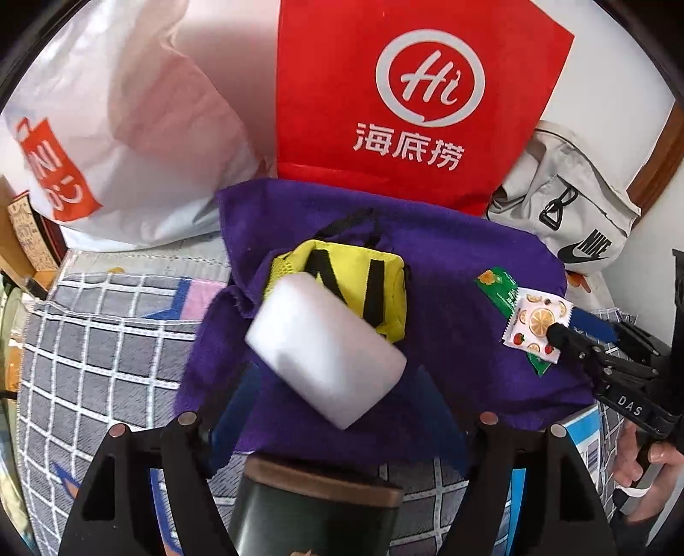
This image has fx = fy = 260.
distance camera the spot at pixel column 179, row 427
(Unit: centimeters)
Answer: Around 6.4 cm.
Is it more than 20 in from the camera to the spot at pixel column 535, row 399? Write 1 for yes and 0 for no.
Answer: 0
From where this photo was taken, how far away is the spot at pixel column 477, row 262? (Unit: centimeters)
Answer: About 25.3 cm from the camera.
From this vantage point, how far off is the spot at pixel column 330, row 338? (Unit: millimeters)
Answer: It's about 135 mm away.
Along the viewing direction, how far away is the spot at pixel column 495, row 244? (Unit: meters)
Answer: That's 0.253 m.
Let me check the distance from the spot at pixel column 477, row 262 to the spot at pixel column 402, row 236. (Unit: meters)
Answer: 0.090 m or so.
